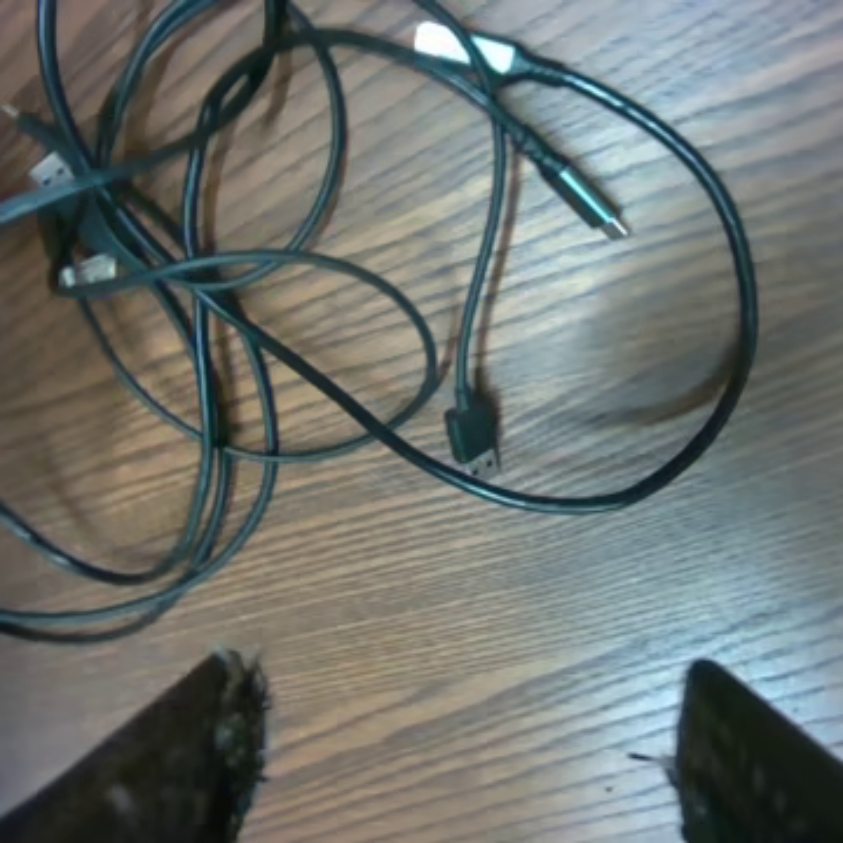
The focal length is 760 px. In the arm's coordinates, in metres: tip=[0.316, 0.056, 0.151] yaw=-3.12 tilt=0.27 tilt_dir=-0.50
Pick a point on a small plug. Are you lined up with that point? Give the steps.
Small plug: pixel (469, 420)
Spot straight below the gripper: (602, 386)
Offset right in the image ≈ -0.043 m
Offset up in the image ≈ -0.013 m
Image right, in the arm's axes = (cos(yaw), sin(yaw)) = (cos(-3.12), sin(-3.12)) = (-1.000, -0.022)
Image up, in the arm's axes = (-sin(yaw), cos(yaw)) = (0.022, -1.000)
Move = offset right * image right + offset up * image up = -0.043 * (-1.000, -0.022) + (-0.013) * (0.022, -1.000) = (0.043, 0.014) m
Goal = tip + move = (0.316, 0.056) + (0.043, 0.014) = (0.359, 0.070) m
Distance to move = sqrt(0.043^2 + 0.014^2) = 0.045 m
Lined up (within 0.02 m)? 0.045 >= 0.02, so no
